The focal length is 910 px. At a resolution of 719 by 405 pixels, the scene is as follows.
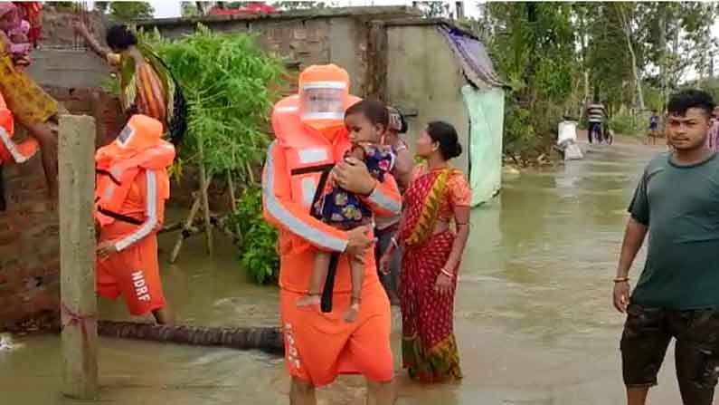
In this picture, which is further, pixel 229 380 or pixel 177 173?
pixel 177 173

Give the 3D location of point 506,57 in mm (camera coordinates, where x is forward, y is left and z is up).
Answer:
(21297, -3431, 3368)

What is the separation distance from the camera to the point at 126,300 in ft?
18.7

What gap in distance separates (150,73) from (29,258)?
6.69ft

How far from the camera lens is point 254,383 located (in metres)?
4.93

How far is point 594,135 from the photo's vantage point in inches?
1137

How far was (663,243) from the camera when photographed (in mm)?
3977

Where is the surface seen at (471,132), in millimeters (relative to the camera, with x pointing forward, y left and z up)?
(12383, -1518, 942)

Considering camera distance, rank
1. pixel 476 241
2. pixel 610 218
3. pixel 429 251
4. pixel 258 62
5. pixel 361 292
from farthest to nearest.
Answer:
pixel 610 218, pixel 476 241, pixel 258 62, pixel 429 251, pixel 361 292

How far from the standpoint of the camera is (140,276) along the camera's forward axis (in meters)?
5.58

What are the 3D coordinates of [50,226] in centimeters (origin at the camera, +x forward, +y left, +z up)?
(597, 202, -16)

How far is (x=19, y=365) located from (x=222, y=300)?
234cm

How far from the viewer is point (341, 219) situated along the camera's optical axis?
354 centimetres

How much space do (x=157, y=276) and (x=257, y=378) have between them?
112cm

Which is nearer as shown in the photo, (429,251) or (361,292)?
(361,292)

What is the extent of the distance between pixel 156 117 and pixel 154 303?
7.12 feet

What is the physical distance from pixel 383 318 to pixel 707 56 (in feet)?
143

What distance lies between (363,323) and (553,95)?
19.6 meters

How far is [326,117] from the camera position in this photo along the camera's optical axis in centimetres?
359

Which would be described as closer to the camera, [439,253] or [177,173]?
[439,253]

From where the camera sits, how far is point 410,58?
38.4ft

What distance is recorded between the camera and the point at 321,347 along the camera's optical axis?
11.8 feet

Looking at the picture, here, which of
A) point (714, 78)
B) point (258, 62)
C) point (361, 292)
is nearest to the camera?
point (361, 292)
